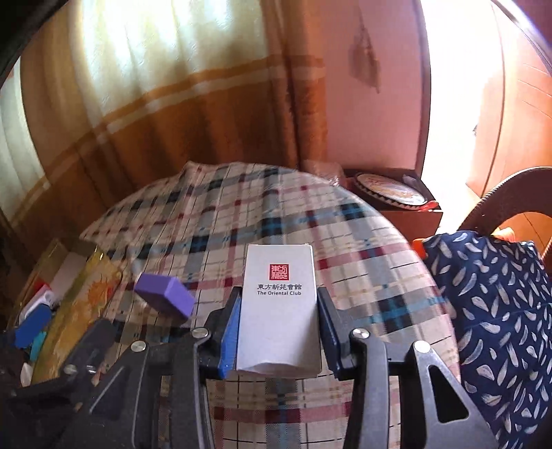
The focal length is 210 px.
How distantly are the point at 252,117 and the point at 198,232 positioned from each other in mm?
430

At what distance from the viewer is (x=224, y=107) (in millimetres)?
480

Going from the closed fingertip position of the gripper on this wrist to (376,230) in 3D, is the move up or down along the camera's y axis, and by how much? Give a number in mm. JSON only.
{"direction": "up", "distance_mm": 43}

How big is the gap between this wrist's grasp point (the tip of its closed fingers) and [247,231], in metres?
0.10

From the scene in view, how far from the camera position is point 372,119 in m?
0.62

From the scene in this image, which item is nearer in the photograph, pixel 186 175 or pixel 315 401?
pixel 315 401

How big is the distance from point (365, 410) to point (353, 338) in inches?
1.31

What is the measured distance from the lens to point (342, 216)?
7.72 inches

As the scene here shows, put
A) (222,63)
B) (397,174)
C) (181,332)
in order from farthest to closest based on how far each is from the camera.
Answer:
(397,174), (222,63), (181,332)

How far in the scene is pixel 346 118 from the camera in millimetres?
613

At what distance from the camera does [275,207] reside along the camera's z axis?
224 mm

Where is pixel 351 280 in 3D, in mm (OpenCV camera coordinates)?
(53, 31, 148)

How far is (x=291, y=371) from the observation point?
86mm

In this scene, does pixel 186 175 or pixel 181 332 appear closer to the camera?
pixel 181 332

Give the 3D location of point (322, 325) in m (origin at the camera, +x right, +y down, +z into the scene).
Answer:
(0.021, 0.041, 0.094)

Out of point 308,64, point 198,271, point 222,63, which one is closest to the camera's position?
point 198,271

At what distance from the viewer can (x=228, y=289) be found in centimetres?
17.1

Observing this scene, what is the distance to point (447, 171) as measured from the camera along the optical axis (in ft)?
2.51

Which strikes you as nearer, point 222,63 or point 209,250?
point 209,250

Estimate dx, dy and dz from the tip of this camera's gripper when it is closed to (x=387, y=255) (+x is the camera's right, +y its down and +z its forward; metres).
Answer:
(0.087, -0.023, 0.026)

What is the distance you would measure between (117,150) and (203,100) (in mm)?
312

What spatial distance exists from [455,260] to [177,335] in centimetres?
33.3

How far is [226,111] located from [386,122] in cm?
56.6

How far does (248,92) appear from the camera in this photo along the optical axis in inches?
18.07

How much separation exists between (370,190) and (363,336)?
602 millimetres

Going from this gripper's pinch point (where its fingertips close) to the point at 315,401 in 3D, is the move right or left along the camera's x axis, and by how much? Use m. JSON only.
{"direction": "right", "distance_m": 0.020}

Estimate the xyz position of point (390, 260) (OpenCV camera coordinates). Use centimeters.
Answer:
(8.8, 1.8, 15.1)
